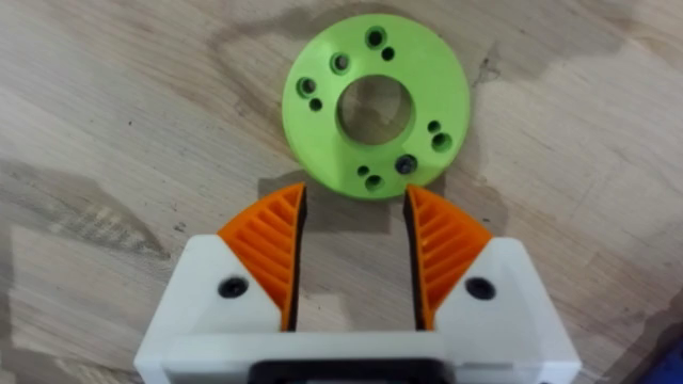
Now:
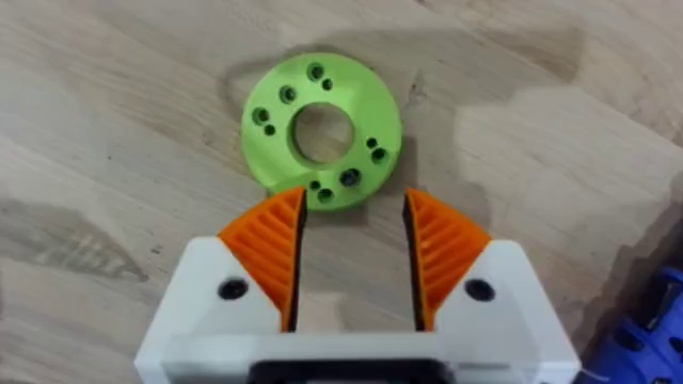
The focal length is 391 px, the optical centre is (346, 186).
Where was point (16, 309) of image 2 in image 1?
[30, 279]
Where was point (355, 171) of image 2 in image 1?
[412, 157]
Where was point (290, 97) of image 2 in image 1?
[342, 66]
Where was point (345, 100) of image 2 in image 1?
[407, 74]
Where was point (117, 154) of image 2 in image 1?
[139, 120]
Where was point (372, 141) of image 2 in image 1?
[435, 124]
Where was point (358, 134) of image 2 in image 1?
[418, 115]
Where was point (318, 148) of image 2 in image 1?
[371, 128]
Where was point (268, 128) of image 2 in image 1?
[314, 102]
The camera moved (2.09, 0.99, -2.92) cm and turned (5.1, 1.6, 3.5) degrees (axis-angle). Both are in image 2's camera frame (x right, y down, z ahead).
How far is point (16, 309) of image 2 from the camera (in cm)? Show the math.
In image 1: (30, 279)
Lens distortion: small
Corrected for the turn = (30, 279) rotated by (-5.1, -1.6, -3.5) degrees = (10, 340)
Parallax in y = 340 - 309 = 31 px
Pixels from centre = 340 - 186 = 154 px
Depth = (focal length * move down - pixels from centre * move ahead) / parallax = (391 * 0.99 - 154 * (-2.92)) / 31 = (387.09 - (-449.68)) / 31 = 836.77 / 31 = 27.0 cm
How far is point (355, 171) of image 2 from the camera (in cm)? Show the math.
In image 1: (412, 157)
Lens distortion: small
Corrected for the turn = (412, 157) rotated by (-5.1, -1.6, -3.5) degrees = (400, 188)
Parallax in x = 400 - 355 = 45 px
Pixels from centre = 400 - 346 = 54 px
Depth = (focal length * move right - pixels from centre * move ahead) / parallax = (391 * 2.09 - 54 * (-2.92)) / 45 = (817.19 - (-157.68)) / 45 = 974.87 / 45 = 21.7 cm
